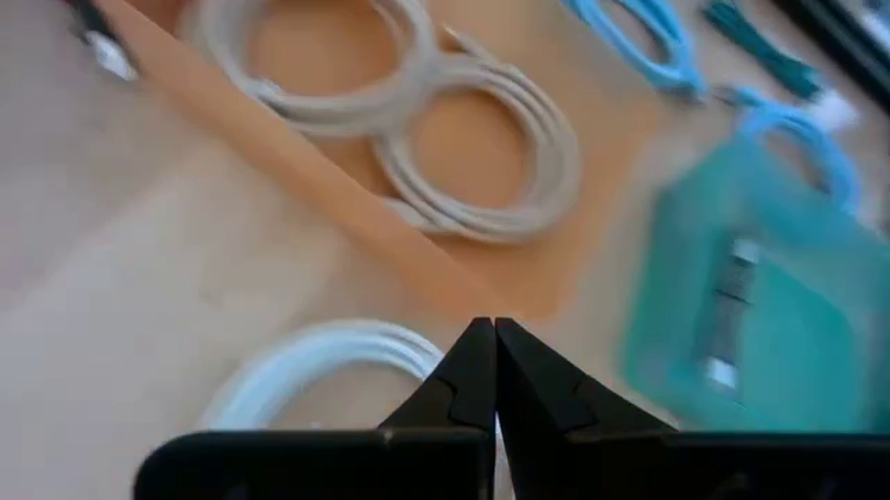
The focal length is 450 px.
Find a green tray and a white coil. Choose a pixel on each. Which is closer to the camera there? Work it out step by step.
Green tray: at (786, 320), depth ≈ 36.6 cm
White coil: at (313, 364), depth ≈ 20.8 cm
Comparison: 20.8 < 36.6
Answer: white coil
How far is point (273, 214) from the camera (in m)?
0.23
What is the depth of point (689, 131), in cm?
38.9
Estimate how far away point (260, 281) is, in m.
0.22
